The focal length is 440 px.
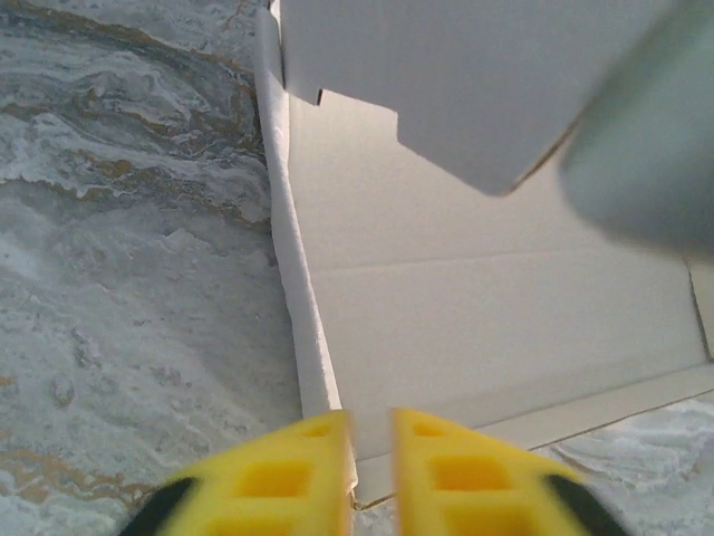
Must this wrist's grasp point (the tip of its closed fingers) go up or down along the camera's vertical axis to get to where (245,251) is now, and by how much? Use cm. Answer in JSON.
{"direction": "up", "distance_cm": 4.0}

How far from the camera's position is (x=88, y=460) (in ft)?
0.34

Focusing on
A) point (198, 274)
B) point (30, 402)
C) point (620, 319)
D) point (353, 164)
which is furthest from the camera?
point (620, 319)

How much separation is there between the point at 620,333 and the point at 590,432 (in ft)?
0.15

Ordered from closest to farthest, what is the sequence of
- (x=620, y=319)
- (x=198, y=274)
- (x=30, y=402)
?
1. (x=30, y=402)
2. (x=198, y=274)
3. (x=620, y=319)

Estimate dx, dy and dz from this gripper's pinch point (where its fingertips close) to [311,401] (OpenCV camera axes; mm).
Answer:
(-15, 1, 27)

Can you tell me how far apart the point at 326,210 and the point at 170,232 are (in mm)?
49

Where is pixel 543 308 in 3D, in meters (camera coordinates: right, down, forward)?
(0.071, 0.016, 0.171)

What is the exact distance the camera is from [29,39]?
0.415 feet

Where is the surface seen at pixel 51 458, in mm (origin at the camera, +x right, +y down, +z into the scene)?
(-73, 45, 102)

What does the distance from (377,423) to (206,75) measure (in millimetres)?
125

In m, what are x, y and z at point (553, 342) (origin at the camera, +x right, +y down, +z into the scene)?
(0.074, 0.028, 0.168)

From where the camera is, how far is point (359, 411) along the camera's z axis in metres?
0.13

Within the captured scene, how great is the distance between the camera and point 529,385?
0.16m

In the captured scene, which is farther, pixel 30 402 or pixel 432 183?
pixel 432 183

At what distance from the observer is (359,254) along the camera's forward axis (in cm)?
14.7

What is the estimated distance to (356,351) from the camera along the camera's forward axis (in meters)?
0.14

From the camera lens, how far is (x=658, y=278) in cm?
20.2

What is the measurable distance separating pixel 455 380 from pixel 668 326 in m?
0.12

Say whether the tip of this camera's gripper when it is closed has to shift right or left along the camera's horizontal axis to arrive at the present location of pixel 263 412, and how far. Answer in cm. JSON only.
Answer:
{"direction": "left", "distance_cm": 2.9}

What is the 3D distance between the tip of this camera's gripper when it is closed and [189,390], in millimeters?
53

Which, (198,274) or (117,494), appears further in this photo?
(198,274)

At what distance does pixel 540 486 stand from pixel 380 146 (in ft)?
0.42

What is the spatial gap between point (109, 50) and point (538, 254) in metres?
0.17

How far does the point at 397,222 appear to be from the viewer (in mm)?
156

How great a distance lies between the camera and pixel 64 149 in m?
0.12

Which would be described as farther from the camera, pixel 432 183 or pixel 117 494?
pixel 432 183
